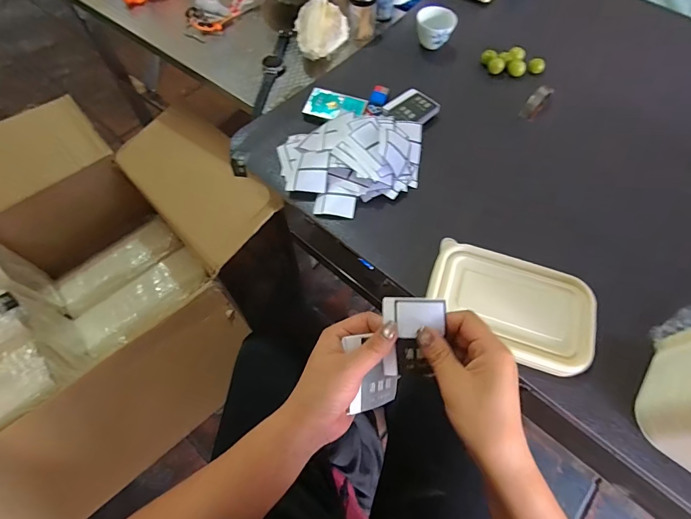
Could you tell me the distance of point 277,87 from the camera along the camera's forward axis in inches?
23.63

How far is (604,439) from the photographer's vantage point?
15.36 inches

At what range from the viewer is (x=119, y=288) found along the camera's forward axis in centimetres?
87.9

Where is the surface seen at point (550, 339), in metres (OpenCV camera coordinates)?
(0.227, 0.088, 0.418)

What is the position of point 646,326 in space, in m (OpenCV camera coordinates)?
(0.351, 0.078, 0.439)

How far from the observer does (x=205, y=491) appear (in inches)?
12.13

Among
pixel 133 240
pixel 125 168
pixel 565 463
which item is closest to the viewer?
pixel 125 168

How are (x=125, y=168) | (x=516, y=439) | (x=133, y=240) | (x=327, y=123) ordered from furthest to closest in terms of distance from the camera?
1. (x=133, y=240)
2. (x=125, y=168)
3. (x=327, y=123)
4. (x=516, y=439)

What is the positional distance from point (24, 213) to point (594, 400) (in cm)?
97.2

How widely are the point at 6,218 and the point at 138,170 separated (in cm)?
26.4

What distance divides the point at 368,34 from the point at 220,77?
30.4 centimetres

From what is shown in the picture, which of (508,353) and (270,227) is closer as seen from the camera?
(508,353)

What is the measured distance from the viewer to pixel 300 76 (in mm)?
616

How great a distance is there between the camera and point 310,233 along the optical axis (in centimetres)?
66.5

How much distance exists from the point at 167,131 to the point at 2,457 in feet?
1.91

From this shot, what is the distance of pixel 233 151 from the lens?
513 mm

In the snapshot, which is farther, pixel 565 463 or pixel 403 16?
pixel 565 463

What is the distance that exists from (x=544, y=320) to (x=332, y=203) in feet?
0.95

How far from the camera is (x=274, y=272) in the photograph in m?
1.07

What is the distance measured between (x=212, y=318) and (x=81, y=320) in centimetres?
38.0

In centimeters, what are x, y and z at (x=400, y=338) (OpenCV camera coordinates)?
(4.7, 6.7, 32.1)

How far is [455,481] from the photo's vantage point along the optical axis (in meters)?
0.44

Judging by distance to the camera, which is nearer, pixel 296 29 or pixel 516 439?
pixel 516 439
